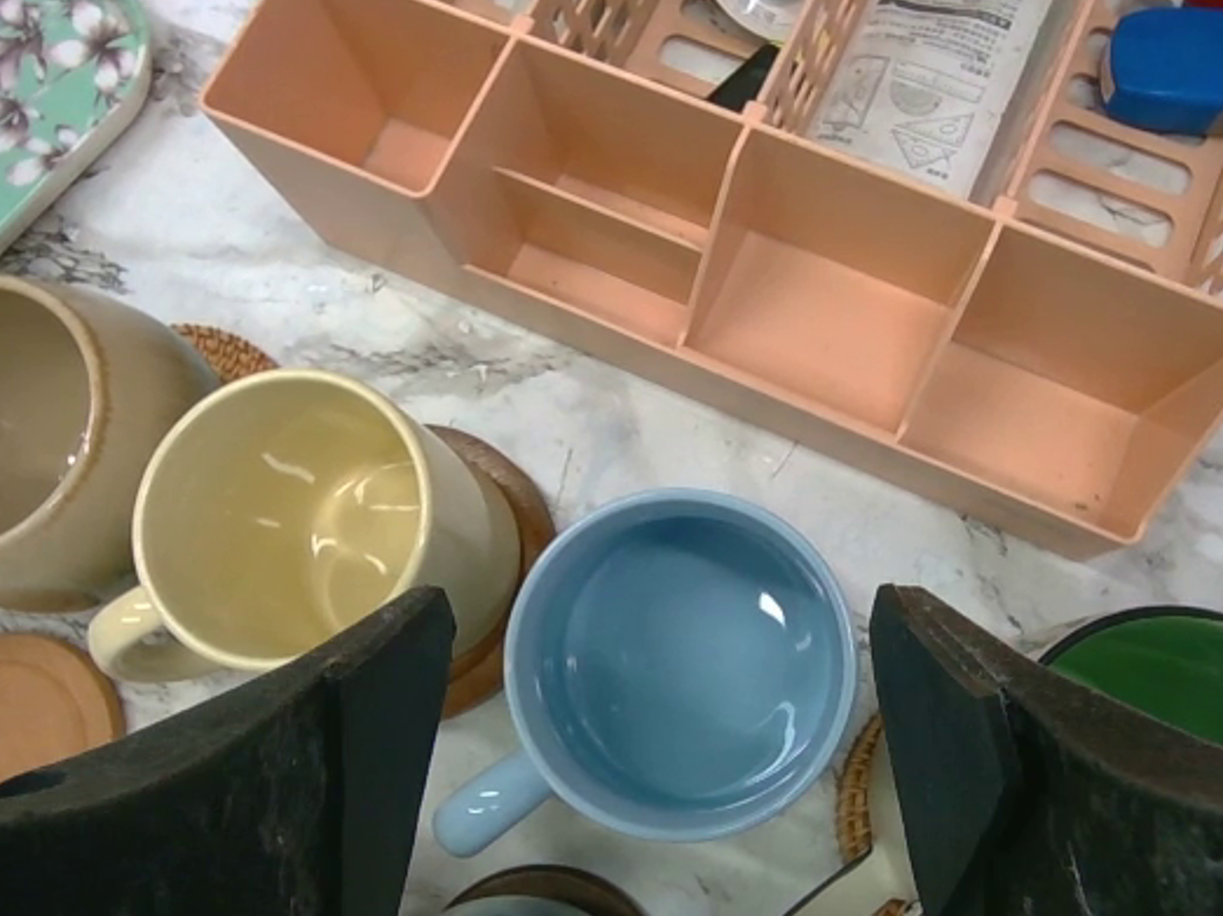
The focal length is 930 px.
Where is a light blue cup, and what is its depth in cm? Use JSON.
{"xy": [680, 643], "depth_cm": 31.9}
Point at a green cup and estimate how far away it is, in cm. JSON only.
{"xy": [1200, 671], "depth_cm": 24.3}
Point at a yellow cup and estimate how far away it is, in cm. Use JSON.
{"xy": [301, 502], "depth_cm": 30.5}
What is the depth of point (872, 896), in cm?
27.8
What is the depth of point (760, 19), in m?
0.364
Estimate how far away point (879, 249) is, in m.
0.310
